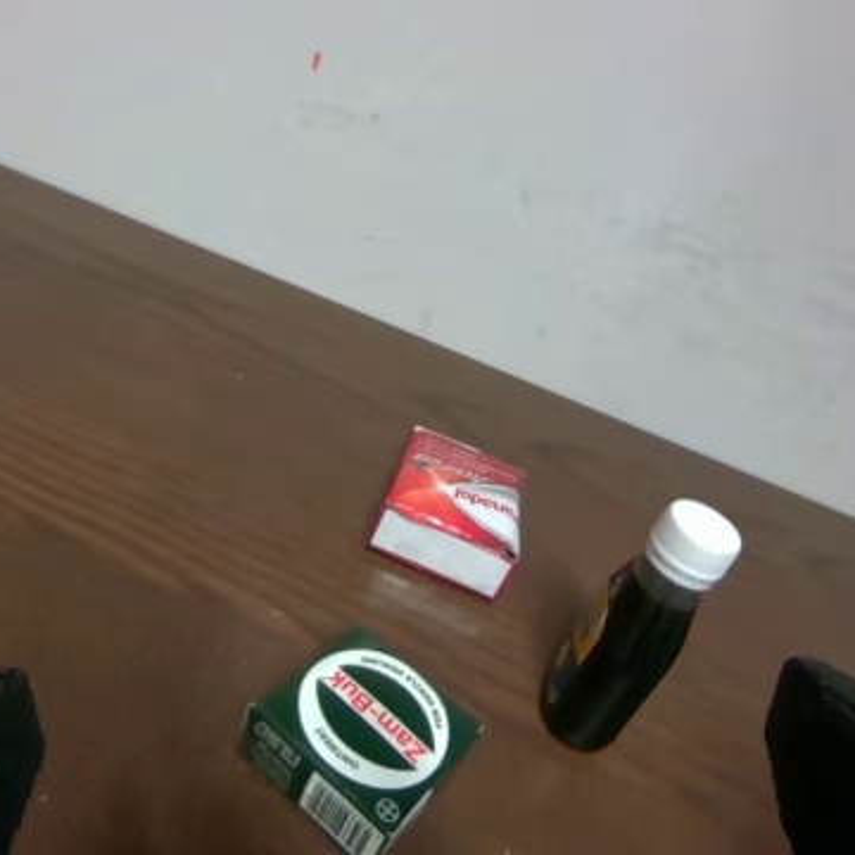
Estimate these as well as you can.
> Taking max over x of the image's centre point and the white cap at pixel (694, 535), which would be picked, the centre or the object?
the object
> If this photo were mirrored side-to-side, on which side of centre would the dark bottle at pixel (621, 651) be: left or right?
left
